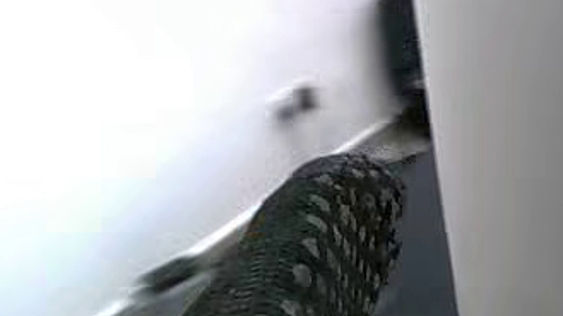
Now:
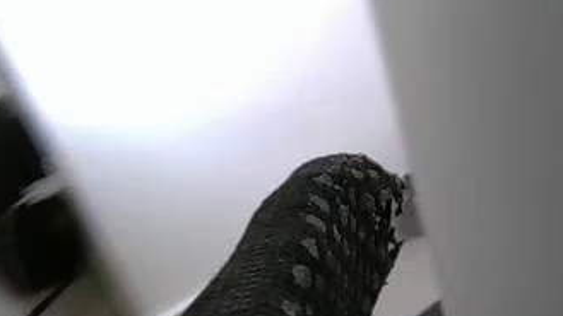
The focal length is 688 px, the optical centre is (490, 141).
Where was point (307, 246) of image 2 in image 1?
on the gripper
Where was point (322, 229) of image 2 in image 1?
on the gripper
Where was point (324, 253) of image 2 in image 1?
on the gripper
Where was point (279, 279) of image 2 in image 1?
on the gripper
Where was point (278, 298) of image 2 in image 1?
on the gripper
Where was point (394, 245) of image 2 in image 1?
on the gripper
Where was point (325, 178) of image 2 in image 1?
on the gripper
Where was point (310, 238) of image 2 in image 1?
on the gripper
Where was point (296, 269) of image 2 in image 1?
on the gripper
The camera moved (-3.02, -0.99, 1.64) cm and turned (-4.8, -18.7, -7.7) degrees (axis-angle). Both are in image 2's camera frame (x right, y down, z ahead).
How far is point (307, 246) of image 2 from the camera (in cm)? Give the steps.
Same point in image 1: it moves with the camera, so can't triangulate
Depth by eye ≈ 7.2 cm
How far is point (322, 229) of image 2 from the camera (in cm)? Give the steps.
Same point in image 1: it moves with the camera, so can't triangulate
Depth by eye ≈ 7.6 cm
